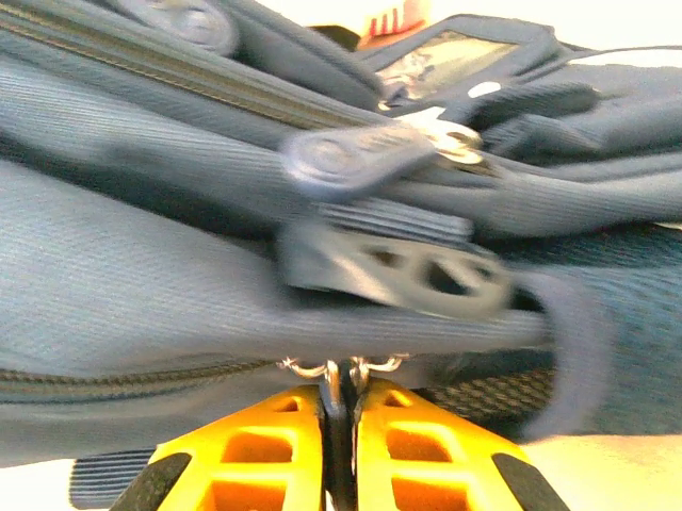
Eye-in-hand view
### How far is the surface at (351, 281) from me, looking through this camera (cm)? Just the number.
6.5

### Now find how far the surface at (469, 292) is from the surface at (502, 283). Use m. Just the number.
0.007

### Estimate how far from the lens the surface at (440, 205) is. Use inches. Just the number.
3.2

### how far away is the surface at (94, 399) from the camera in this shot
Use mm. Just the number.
71

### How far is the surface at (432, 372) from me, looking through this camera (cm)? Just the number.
9.1

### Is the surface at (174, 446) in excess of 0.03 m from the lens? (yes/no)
Yes

